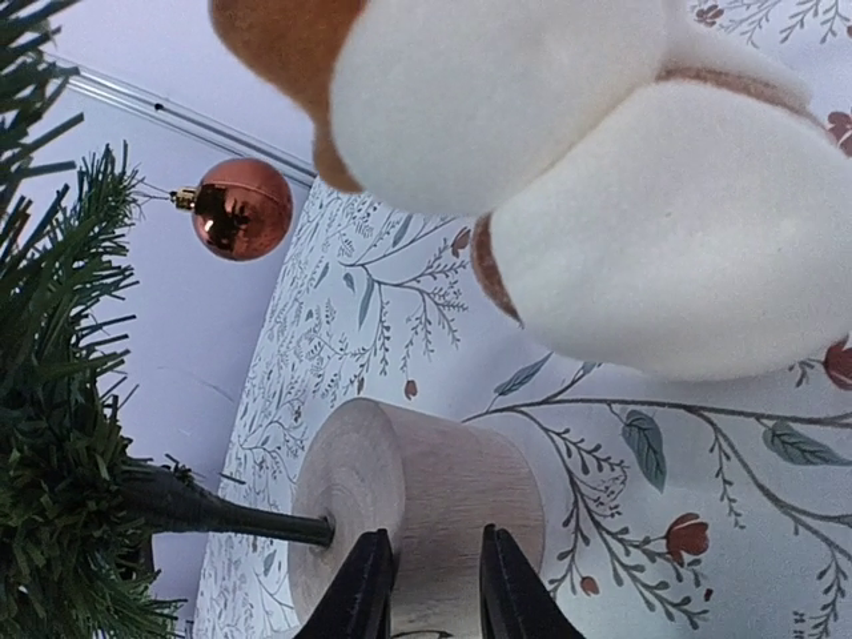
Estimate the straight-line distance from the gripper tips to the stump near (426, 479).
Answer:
about 1.8 cm
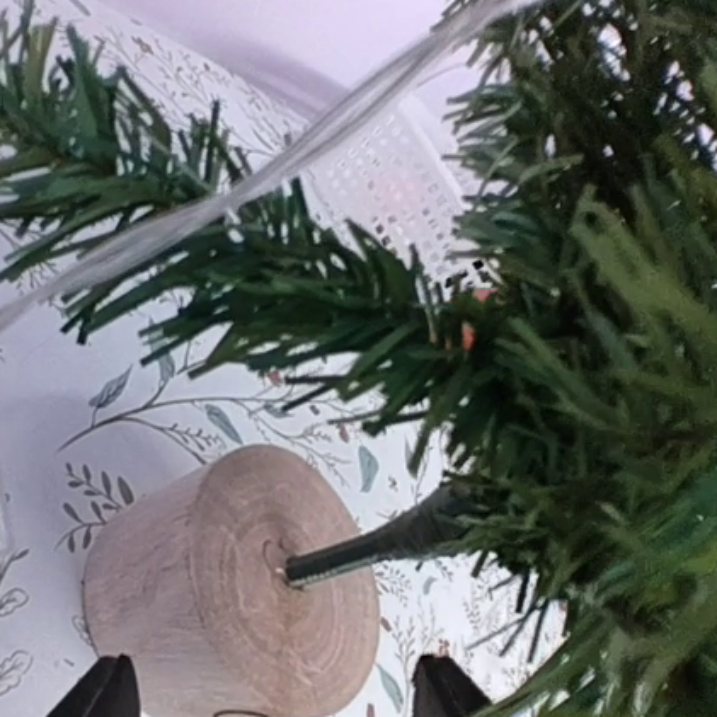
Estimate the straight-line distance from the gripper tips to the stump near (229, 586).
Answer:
about 4.4 cm
